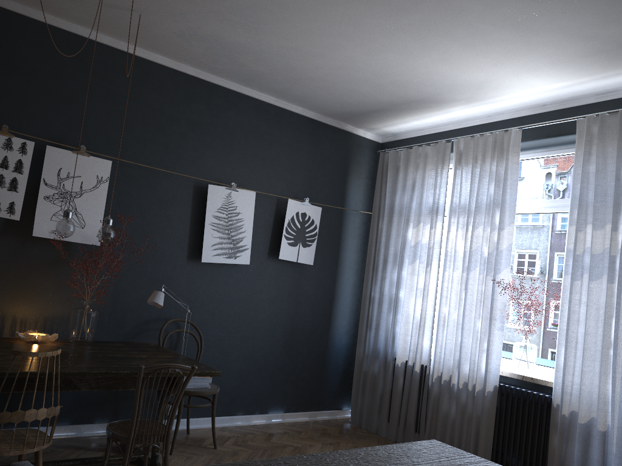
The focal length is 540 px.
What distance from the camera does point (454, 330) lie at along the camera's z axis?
14.9 ft

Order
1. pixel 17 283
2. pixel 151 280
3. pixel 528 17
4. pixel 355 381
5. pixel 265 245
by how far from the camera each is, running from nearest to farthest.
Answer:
pixel 528 17, pixel 17 283, pixel 151 280, pixel 265 245, pixel 355 381

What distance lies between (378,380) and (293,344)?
882 mm

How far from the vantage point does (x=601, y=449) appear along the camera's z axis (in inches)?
136

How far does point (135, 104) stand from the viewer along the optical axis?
167 inches

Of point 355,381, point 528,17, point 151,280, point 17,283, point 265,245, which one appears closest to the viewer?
point 528,17

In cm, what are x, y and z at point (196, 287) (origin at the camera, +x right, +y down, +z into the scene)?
(-97, 39, 458)

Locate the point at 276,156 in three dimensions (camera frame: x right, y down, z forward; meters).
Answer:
(-0.33, -0.80, 5.05)

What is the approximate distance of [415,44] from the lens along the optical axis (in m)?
3.60

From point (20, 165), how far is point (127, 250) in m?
0.97

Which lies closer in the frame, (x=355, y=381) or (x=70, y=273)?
(x=70, y=273)

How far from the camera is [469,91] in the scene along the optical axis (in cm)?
429

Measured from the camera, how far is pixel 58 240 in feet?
12.9

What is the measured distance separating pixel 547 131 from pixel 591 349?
5.77 feet

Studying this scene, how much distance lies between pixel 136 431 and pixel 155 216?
1.94 m

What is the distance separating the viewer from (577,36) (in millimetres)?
3237

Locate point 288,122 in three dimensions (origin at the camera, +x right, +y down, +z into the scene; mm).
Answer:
(-217, -1132, 5130)

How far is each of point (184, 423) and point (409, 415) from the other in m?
1.94

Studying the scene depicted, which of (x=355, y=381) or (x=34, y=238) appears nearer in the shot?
(x=34, y=238)

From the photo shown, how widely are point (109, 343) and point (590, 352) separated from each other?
3.34 m

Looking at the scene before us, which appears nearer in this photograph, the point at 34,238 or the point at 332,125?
the point at 34,238

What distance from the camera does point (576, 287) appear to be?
374 centimetres

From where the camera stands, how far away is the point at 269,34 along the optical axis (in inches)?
146
